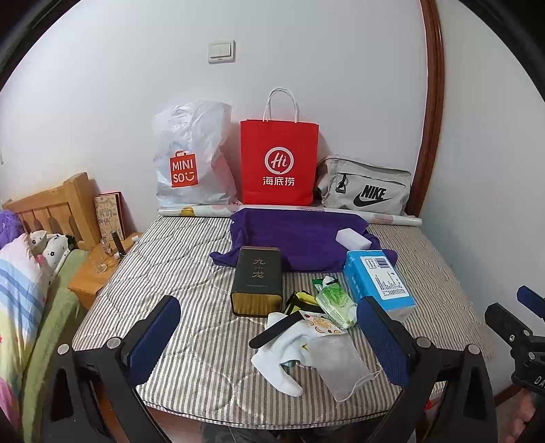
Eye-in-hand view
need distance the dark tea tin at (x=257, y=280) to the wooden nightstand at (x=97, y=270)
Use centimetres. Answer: 71.2
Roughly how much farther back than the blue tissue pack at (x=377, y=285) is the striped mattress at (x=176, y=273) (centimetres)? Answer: 8.5
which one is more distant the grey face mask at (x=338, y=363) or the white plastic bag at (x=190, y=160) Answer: white plastic bag
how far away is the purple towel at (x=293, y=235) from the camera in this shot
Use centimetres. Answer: 54.0
